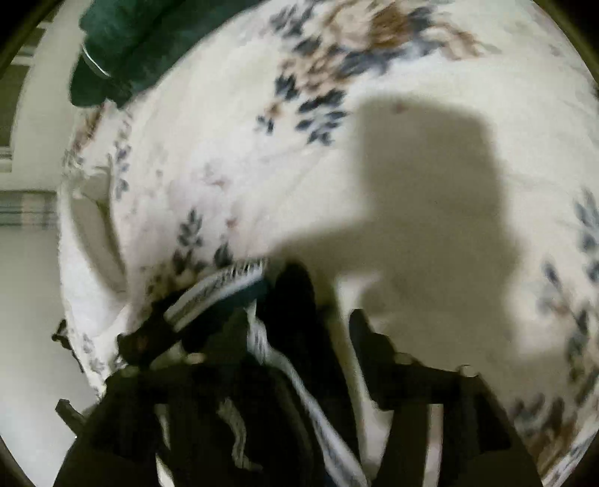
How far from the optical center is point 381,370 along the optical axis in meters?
0.067

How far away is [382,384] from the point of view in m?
0.062

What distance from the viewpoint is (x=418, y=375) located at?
6.0 centimetres

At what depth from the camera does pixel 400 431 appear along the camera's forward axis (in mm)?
43
